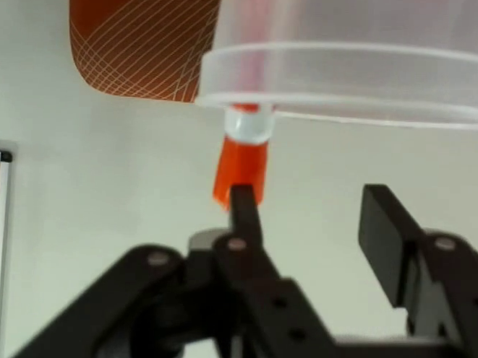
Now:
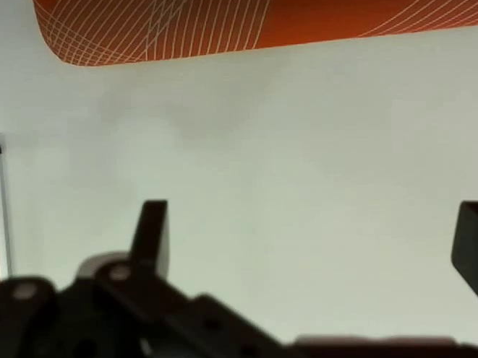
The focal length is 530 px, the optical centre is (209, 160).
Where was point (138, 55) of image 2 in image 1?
[166, 96]
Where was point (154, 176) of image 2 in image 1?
[160, 210]
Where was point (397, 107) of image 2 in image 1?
[413, 184]
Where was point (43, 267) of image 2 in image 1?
[36, 281]
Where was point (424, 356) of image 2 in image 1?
on the gripper
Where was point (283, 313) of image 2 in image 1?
out of view
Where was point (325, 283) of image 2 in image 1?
hidden
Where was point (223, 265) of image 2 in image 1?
hidden
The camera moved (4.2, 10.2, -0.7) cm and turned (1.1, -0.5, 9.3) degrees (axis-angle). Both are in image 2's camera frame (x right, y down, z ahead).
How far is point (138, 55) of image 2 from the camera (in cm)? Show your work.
In image 1: (166, 96)
Lens distortion: small
With the camera's turn undone = (166, 96) rotated by (-1.1, 0.5, -9.3) degrees = (162, 114)
Shift in y = 114 - 55 = 59 px
Pixels from centre = 114 - 160 = -46 px
Depth = (focal length * move down - pixels from centre * move ahead) / shift = (530 * 10.2 - (-46) * (-0.7)) / 59 = (5406 - 32.2) / 59 = 5373.8 / 59 = 91.1 cm
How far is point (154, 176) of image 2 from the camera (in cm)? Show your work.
In image 1: (160, 210)
Lens distortion: small
With the camera's turn undone = (160, 210) rotated by (-1.1, 0.5, -9.3) degrees = (174, 227)
Shift in y = 227 - 176 = 51 px
Pixels from centre = 227 - 160 = 67 px
Depth = (focal length * move down - pixels from centre * move ahead) / shift = (530 * 10.2 - 67 * (-0.7)) / 51 = (5406 - (-46.9)) / 51 = 5452.9 / 51 = 106.9 cm
